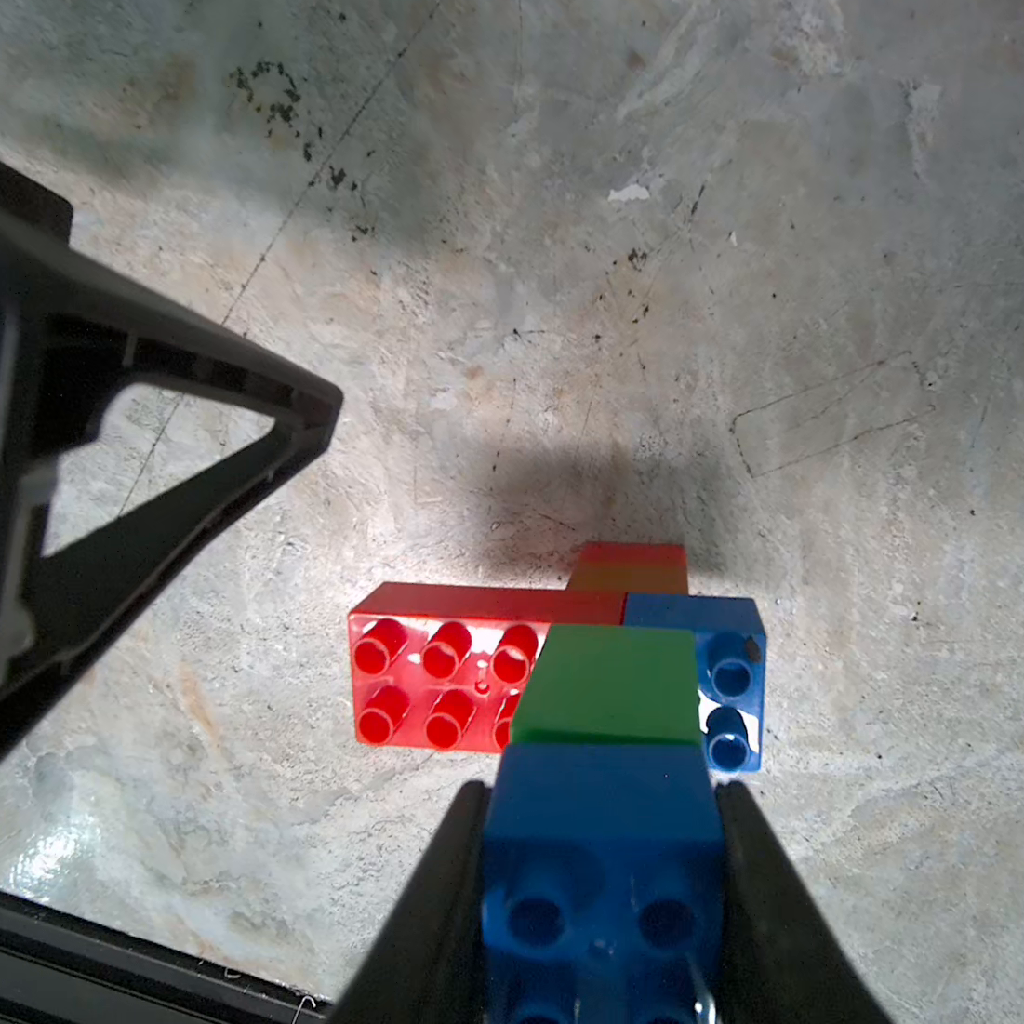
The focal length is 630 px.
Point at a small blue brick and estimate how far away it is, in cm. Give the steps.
Pixel: (601, 844)
Edge pixels: (483, 883), (722, 883)
Apparent span = 722 - 483 = 239 px
True span ≈ 2.8 cm
Depth = focal length × true span / apparent span = 630 × 2.8 / 239 = 7.4 cm
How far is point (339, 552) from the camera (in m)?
0.205
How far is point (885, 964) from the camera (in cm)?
21.6
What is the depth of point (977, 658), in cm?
19.8
